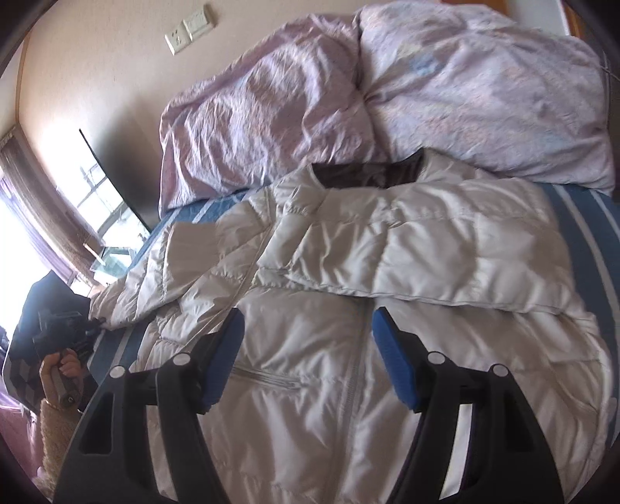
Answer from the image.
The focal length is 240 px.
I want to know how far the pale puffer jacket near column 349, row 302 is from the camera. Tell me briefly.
Approximately 22.2 centimetres.

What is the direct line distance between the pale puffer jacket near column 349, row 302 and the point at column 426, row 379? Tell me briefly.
Roughly 15.6 centimetres.

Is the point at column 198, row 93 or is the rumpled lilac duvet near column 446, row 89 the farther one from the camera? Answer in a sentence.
My answer is the point at column 198, row 93.

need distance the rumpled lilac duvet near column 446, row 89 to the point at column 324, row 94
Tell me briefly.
roughly 20.9 centimetres

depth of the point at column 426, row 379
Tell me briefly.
Close to 6.6 centimetres.

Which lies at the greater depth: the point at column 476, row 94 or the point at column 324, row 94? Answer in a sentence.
The point at column 324, row 94 is further away.

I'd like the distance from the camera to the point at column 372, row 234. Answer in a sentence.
The depth is 24.1 centimetres.

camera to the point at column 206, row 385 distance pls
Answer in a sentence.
I'd estimate 6.7 centimetres.

